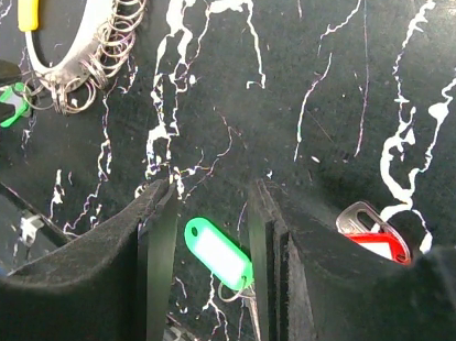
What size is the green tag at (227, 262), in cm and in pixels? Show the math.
Physical span: about 4.8 cm
Endpoints: (188, 223), (249, 284)
Apparent span = sqrt((249 - 188)^2 + (284 - 223)^2) = 86 px
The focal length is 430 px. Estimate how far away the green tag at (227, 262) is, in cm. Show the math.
Distance from the camera = focal length * physical span / apparent span = 430 * 4.8 / 86 = 24.0 cm
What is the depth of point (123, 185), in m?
0.27
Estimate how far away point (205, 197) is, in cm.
24.1
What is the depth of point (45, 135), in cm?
31.0
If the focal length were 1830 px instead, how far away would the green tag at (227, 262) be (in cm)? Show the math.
Distance from the camera = focal length * physical span / apparent span = 1830 * 4.8 / 86 = 102.1 cm
